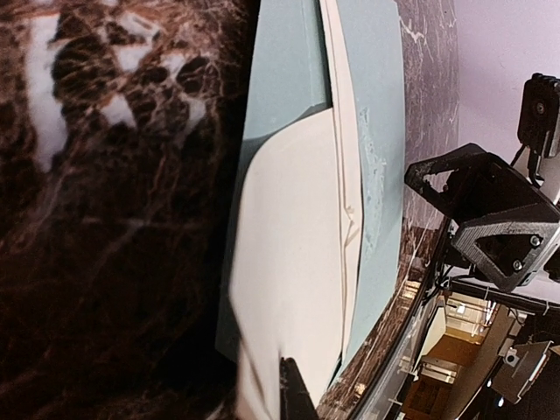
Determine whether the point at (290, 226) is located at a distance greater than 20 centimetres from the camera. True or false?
False
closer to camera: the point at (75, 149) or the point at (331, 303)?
The point at (75, 149)
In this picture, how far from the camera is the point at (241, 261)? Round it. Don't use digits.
Eight centimetres
